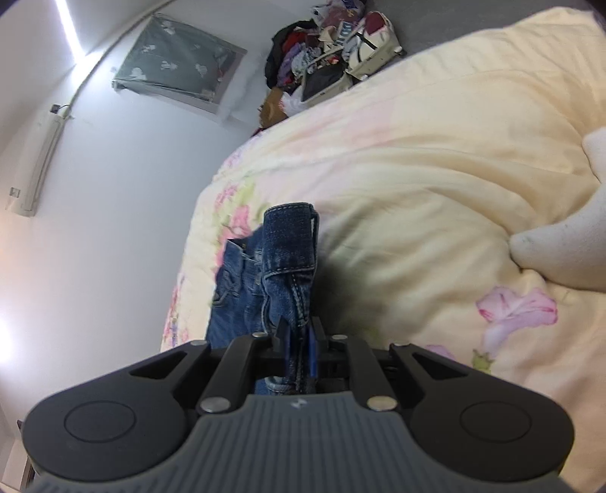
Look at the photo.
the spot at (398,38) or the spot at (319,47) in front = spot at (398,38)
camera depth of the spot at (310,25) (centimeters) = 183.7
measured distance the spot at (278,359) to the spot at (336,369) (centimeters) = 2.0
